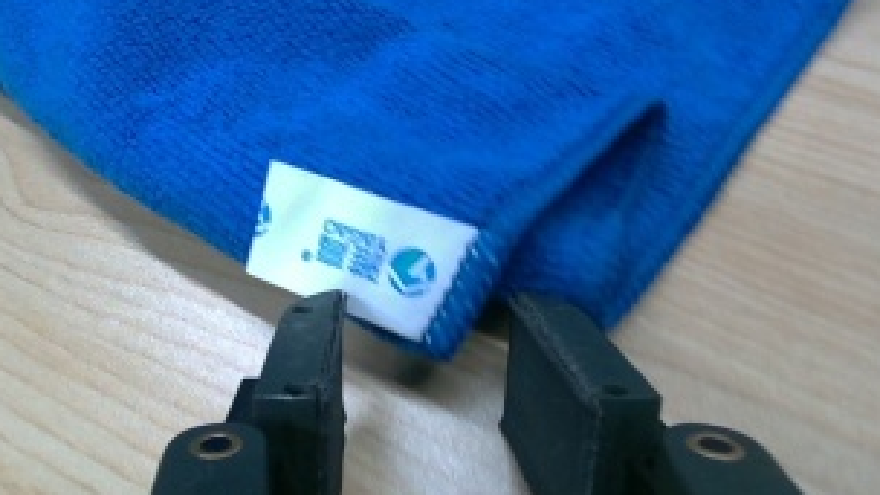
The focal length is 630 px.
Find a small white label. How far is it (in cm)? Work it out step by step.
Location: (345, 238)
Edge pixels: (343, 289), (375, 195)
Apparent size = √((375 − 343)² + (289 − 195)²) = 99 px
Physical size ≈ 1.5 cm
Depth = focal length × physical size ÷ apparent size = 630 × 1.5 ÷ 99 = 9.5 cm
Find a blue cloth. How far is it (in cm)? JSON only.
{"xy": [536, 94], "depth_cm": 13.2}
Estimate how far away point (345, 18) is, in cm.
15.0
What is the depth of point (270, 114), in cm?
14.2
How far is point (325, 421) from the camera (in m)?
0.072
